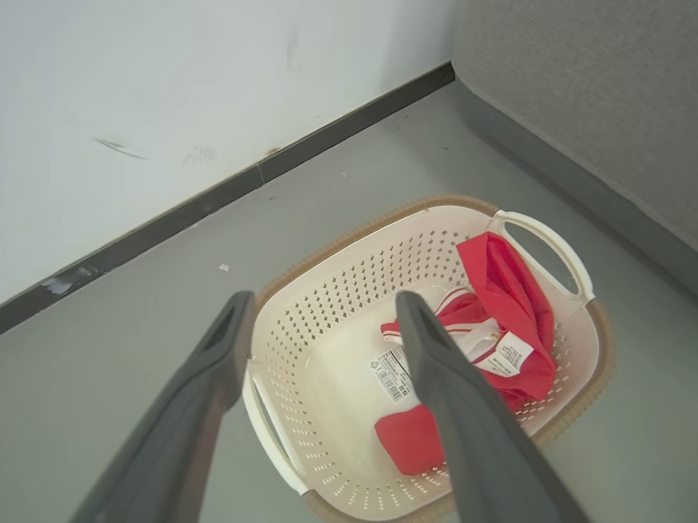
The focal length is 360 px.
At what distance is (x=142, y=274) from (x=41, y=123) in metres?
0.25

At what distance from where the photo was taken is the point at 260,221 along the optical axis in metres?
0.57

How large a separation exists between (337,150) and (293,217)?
0.527 ft

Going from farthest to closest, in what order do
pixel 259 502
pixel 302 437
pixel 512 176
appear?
pixel 512 176
pixel 259 502
pixel 302 437

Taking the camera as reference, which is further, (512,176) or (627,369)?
(512,176)

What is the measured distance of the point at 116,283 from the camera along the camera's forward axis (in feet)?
1.73

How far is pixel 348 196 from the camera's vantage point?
0.58 meters

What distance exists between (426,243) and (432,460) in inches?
8.83

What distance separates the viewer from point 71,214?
451 mm

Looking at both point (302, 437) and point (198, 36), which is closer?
point (302, 437)

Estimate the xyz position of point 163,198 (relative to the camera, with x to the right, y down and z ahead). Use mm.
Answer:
(-281, -95, 519)

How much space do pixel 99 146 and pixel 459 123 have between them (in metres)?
0.57

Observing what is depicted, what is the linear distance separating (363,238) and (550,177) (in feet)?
1.02

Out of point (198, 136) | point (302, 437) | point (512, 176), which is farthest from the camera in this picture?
point (512, 176)

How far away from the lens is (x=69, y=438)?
0.42 m

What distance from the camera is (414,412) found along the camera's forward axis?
36.9 cm

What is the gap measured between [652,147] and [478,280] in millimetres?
221

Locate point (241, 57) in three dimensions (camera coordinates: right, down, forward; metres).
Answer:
(-0.136, -0.259, 0.432)

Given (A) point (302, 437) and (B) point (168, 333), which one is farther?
(B) point (168, 333)

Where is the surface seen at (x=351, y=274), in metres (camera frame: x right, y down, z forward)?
(0.002, 0.014, 0.401)

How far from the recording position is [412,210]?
1.222ft

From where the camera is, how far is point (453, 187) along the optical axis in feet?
1.90

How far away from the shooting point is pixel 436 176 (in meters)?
0.59
